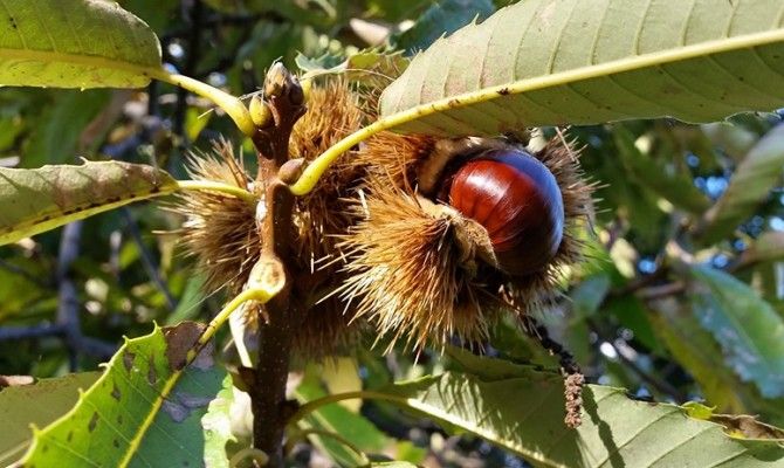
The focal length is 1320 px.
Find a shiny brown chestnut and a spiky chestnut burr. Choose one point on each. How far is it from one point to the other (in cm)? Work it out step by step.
Shiny brown chestnut: at (511, 207), depth ≈ 26.5 cm
Spiky chestnut burr: at (311, 220), depth ≈ 28.7 cm
Difference in the image plane ≈ 4.2 cm
Depth difference = 28.7 - 26.5 = 2.2 cm
Straight-line distance = sqrt(difference in the image plane^2 + depth difference^2) = sqrt(4.2^2 + 2.2^2) = 4.7 cm
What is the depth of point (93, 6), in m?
0.269
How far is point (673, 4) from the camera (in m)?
0.233
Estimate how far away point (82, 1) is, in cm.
26.8
